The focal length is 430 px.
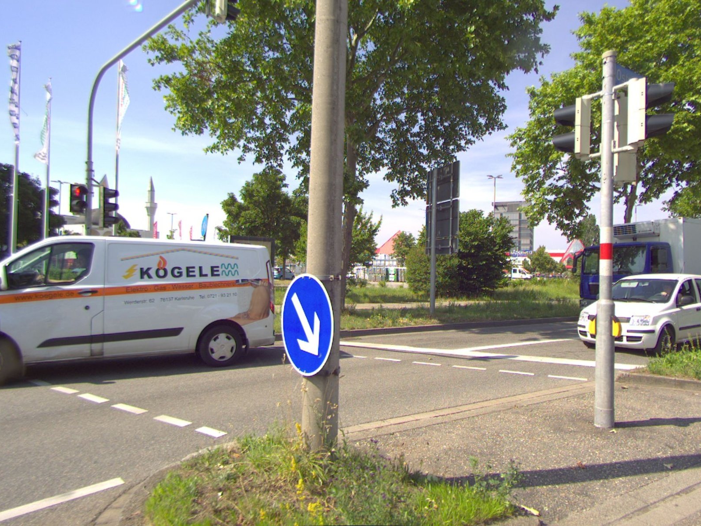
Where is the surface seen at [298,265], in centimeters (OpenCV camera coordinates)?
(-32, 2, 266)

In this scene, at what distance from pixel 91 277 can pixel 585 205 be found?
23818mm

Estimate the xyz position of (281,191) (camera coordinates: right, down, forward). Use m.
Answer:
(-4.20, -4.19, 26.52)

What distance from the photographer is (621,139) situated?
13.2ft

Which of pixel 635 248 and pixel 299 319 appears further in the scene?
pixel 635 248

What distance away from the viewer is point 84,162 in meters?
8.83

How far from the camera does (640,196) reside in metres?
19.5

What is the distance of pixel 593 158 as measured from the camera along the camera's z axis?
413 centimetres

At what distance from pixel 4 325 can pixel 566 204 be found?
23.5 meters

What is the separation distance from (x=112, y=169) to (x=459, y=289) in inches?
802

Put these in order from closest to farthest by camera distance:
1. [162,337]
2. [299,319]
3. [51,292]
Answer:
[51,292], [162,337], [299,319]

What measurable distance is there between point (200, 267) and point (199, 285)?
11.1 inches

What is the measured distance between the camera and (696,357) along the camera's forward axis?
587 centimetres

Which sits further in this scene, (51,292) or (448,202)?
(448,202)

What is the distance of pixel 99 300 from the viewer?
240 inches

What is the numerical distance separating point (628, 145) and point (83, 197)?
9.36 m

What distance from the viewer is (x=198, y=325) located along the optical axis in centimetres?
661

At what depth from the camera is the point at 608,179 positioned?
162 inches

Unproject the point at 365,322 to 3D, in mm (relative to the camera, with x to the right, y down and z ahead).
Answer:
(400, 1488, 11164)

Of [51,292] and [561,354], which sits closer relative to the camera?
[51,292]

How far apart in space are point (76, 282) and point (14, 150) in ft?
70.0

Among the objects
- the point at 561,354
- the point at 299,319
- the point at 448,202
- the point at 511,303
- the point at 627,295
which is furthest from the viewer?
the point at 511,303

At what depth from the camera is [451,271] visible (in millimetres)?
24286
